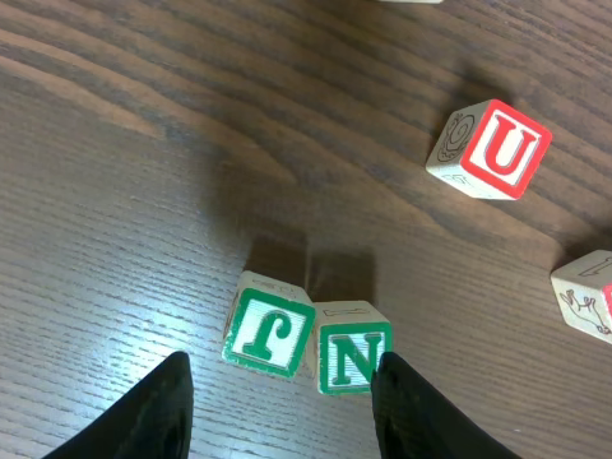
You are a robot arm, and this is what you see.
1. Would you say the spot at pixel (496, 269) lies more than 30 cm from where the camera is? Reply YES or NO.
NO
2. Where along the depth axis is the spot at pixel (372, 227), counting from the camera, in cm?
19.2 cm
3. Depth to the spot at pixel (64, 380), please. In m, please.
0.174 m
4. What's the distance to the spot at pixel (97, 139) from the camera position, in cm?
16.8 cm
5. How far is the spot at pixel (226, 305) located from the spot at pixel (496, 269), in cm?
12.9 cm
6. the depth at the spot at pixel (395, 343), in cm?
19.9 cm
